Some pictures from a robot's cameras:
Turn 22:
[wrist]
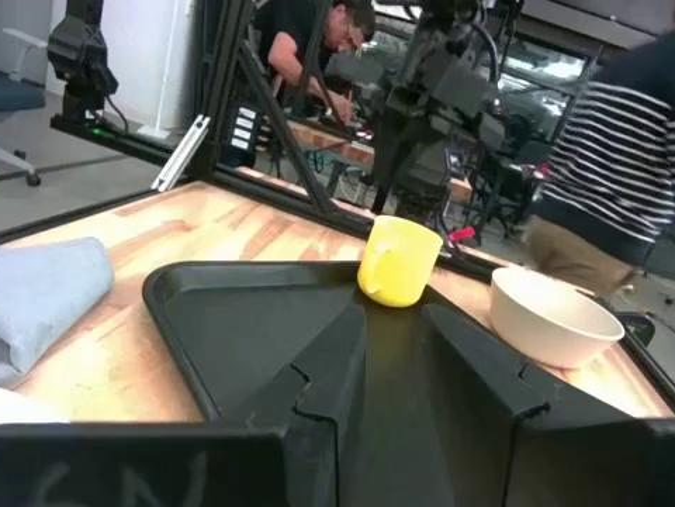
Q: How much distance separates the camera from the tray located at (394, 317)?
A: 53.5 cm
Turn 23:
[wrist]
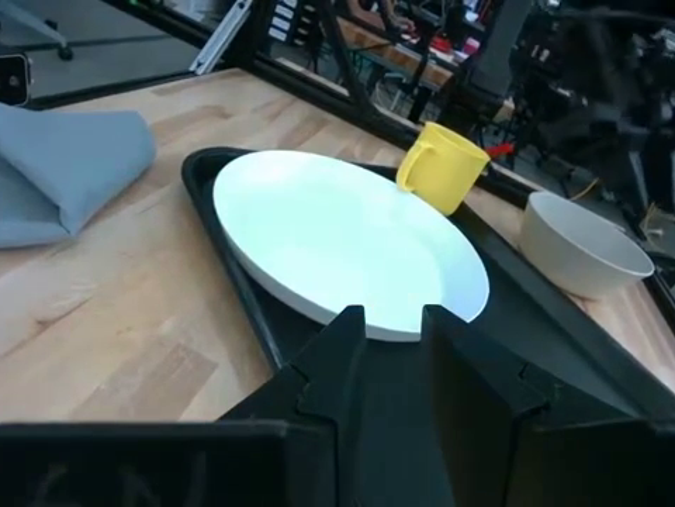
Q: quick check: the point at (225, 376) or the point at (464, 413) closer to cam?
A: the point at (464, 413)
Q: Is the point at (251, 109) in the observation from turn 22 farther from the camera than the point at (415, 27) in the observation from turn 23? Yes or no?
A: no
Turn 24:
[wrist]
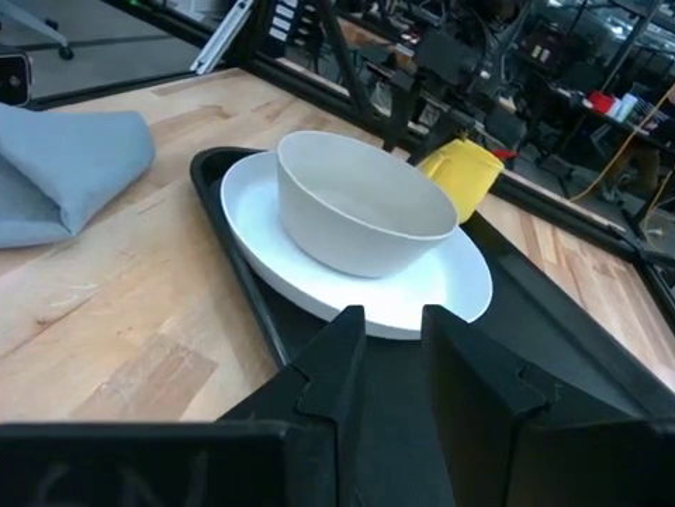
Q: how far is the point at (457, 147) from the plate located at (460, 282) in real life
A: 16.6 cm
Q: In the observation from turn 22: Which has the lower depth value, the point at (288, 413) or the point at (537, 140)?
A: the point at (288, 413)
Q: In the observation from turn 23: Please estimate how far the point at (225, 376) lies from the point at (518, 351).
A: 25.8 cm
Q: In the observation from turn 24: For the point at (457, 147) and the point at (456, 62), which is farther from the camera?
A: the point at (457, 147)
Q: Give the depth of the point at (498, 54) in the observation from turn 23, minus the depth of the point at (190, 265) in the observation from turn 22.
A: 17.9 cm
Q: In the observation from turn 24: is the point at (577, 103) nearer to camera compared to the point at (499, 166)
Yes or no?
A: no
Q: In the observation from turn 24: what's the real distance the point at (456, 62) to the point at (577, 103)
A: 351.8 cm
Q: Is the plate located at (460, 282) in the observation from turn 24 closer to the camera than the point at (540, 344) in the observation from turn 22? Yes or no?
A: yes
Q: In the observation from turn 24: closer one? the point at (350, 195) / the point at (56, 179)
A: the point at (56, 179)
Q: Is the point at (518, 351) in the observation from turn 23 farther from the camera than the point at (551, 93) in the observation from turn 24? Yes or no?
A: no
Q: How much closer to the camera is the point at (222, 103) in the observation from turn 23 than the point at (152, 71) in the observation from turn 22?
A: 295.8 cm
